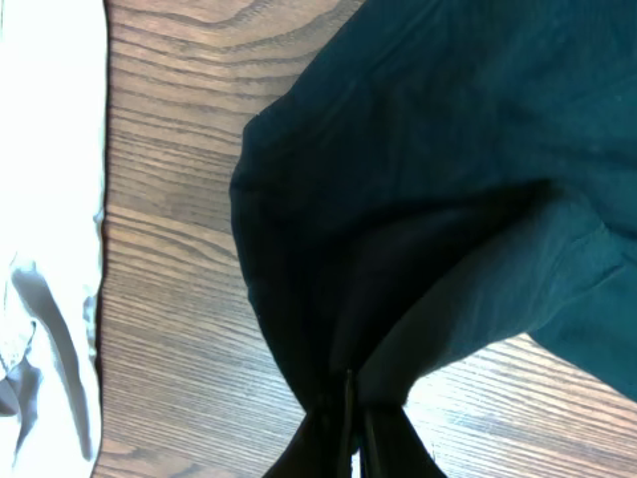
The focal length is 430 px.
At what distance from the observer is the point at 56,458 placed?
0.282 metres

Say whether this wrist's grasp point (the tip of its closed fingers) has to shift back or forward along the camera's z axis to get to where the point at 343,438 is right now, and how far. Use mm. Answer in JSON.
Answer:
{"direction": "back", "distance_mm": 27}

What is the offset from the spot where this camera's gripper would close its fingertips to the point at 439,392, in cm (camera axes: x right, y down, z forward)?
(6.0, 5.2, 14.2)

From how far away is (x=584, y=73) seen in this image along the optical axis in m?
0.175

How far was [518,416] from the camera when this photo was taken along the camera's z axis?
231 millimetres

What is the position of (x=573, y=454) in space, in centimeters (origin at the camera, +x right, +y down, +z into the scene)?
(14.6, 12.4, 23.2)

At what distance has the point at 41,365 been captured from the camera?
24.9 centimetres

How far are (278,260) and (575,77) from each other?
163 mm

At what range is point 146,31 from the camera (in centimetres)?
20.7

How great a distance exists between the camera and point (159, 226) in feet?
0.779

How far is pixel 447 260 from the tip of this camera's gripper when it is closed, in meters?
0.126

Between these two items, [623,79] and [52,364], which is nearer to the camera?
[623,79]

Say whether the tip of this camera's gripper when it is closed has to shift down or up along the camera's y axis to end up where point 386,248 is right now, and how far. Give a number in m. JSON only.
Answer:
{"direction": "up", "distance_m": 0.029}

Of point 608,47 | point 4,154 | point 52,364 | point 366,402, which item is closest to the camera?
point 366,402

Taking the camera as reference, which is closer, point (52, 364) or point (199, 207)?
point (199, 207)

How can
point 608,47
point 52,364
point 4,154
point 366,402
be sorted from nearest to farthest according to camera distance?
point 366,402 < point 608,47 < point 4,154 < point 52,364

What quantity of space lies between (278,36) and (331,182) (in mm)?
70

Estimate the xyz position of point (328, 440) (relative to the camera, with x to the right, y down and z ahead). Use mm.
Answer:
(2, 30, 64)

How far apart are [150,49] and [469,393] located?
240 millimetres

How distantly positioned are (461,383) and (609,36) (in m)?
0.182

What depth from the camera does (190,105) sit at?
21.4 centimetres

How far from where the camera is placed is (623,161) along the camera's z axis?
184mm

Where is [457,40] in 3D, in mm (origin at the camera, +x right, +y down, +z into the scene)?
(60, -86, 181)

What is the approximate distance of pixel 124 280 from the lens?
0.828ft

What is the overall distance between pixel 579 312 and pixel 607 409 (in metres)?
0.064

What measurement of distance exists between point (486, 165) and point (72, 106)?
19.5 cm

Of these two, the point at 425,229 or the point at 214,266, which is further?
the point at 214,266
